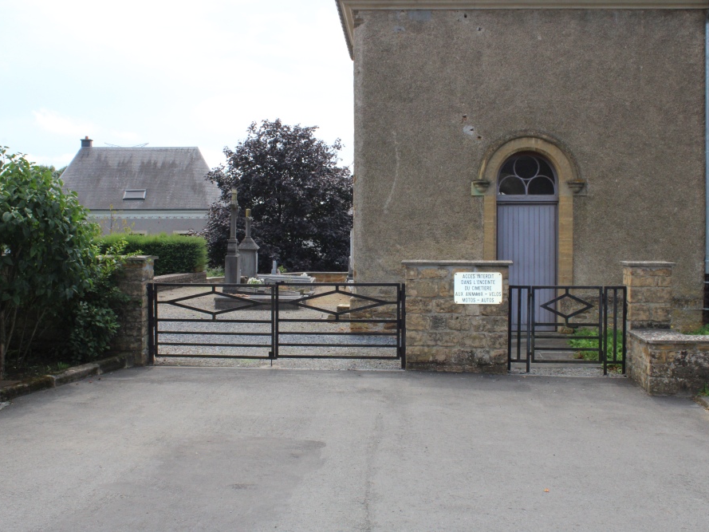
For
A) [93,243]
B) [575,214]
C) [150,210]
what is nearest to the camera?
[93,243]

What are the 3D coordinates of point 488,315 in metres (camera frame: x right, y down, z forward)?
(1.65, 0.61, 8.08)

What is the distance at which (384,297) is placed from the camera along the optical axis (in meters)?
11.4

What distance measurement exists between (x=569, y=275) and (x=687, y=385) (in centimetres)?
421

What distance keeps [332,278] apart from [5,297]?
16696 millimetres

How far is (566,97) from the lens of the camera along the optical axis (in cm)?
1136

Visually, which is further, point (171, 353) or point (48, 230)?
point (171, 353)

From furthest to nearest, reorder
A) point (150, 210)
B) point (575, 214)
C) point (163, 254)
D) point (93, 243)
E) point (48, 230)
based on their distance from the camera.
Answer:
1. point (150, 210)
2. point (163, 254)
3. point (575, 214)
4. point (93, 243)
5. point (48, 230)

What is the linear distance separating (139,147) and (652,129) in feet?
139

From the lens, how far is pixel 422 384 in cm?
761

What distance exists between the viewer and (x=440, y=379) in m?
7.88

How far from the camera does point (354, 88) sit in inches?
471

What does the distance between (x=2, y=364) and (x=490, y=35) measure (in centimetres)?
908

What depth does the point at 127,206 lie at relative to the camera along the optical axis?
44.6m

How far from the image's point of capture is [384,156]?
11485mm

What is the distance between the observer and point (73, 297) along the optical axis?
27.2 ft

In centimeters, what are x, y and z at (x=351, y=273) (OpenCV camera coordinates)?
(-10, 25, 2100)

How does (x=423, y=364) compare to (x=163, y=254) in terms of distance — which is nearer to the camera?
(x=423, y=364)

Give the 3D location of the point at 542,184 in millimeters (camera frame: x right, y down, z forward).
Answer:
(3335, -1441, 11623)

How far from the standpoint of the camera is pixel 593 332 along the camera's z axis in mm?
10964

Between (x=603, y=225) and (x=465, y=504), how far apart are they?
823 cm

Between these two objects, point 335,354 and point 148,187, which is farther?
point 148,187

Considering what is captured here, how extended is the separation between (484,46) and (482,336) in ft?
19.0
